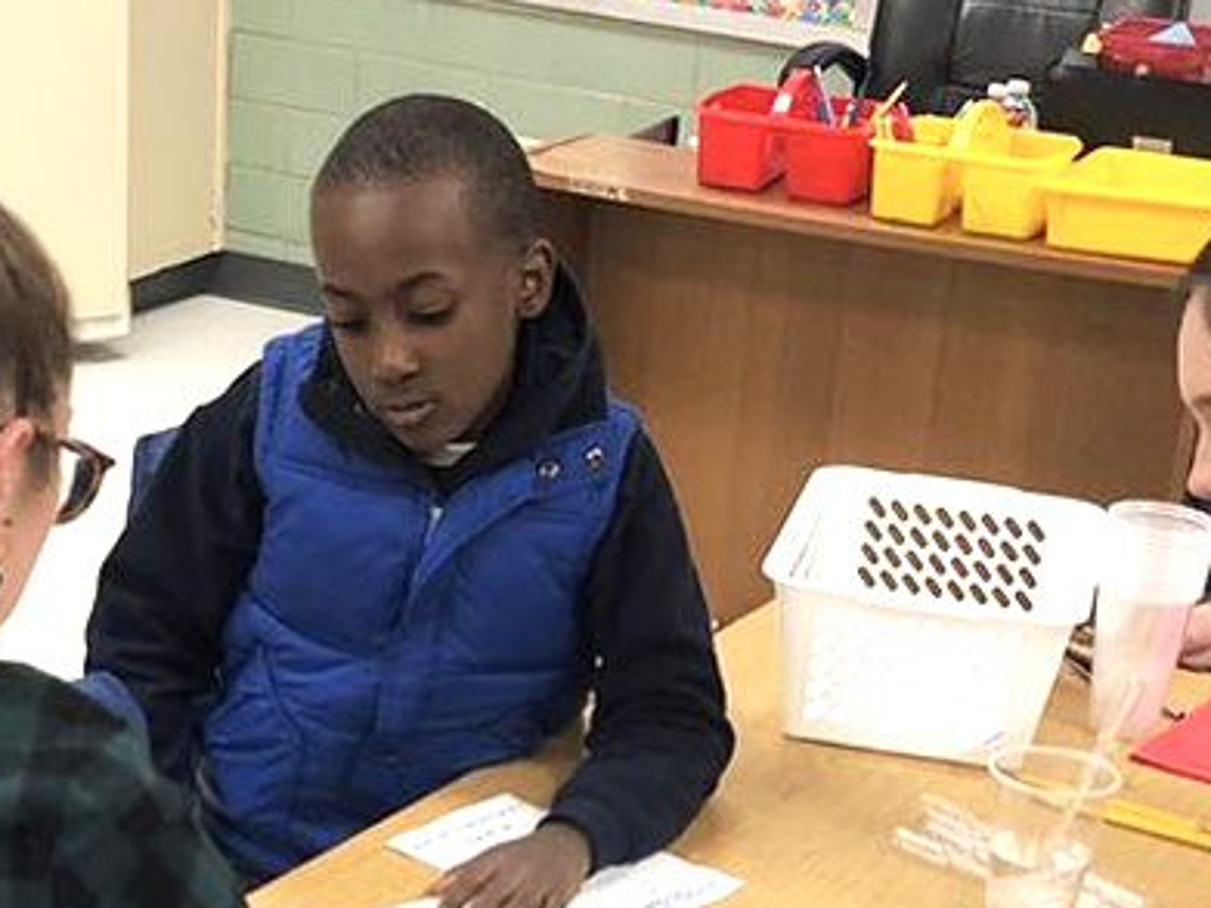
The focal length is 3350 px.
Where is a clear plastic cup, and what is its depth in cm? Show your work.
Pixel: (1144, 612)
Opposite edges: (1116, 739), (1172, 503)
Size in pixels = sqrt((1172 - 1116)^2 + (739 - 503)^2) = 243 px
True size ≈ 17.7 cm
Depth = focal length * true size / size in pixels = 3350 * 17.7 / 243 = 244.0 cm
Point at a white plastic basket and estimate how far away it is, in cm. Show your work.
Pixel: (927, 608)
Opposite edges: (782, 643), (1097, 568)
Size in pixels = sqrt((1097 - 782)^2 + (643 - 568)^2) = 324 px
True size ≈ 22.8 cm
Depth = focal length * true size / size in pixels = 3350 * 22.8 / 324 = 235.7 cm
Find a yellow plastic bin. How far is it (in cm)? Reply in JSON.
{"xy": [1150, 202], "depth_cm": 329.1}
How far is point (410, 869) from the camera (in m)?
2.111
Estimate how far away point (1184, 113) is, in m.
3.645
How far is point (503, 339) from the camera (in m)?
2.294
